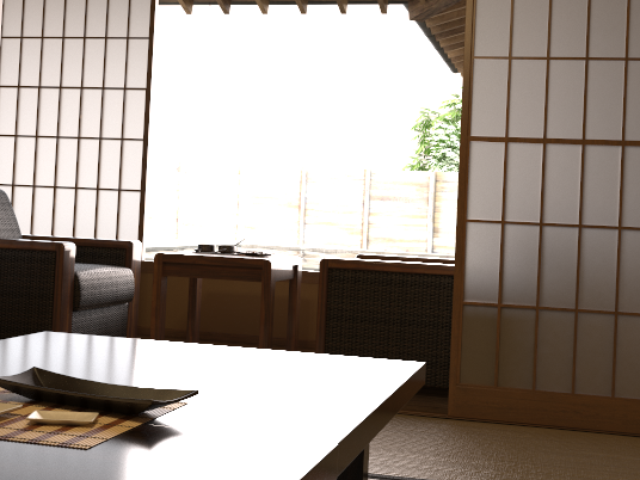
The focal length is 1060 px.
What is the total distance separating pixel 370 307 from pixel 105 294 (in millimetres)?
1365

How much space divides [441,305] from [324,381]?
207 cm

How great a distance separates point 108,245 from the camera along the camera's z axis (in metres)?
5.30

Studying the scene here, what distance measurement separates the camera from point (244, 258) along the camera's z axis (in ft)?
15.0

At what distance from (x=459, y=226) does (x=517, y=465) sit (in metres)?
0.99

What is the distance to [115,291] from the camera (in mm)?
5003

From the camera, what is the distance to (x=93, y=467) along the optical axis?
1.35 m

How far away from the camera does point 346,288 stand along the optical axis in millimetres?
4256

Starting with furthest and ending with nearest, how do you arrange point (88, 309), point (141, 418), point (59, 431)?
point (88, 309) > point (141, 418) > point (59, 431)

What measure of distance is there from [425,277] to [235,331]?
1829mm

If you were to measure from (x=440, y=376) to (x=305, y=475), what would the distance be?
2859mm

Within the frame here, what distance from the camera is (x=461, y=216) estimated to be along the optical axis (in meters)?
3.82

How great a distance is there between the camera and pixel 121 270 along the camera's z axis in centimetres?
512

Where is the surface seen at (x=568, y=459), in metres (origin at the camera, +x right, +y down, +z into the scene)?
(0.75, 0.66, 3.24)

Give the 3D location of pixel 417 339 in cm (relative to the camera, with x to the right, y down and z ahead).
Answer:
(38, 39, 419)

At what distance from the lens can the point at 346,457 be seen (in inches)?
64.5

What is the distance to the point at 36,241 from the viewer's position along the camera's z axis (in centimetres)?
457

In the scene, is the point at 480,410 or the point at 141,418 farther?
the point at 480,410

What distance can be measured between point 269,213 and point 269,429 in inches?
410

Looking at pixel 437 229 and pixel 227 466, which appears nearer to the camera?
pixel 227 466

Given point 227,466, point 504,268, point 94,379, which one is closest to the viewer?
point 227,466

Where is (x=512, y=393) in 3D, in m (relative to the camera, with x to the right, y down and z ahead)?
(0.68, 0.54, 3.79)

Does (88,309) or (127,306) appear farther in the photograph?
(127,306)
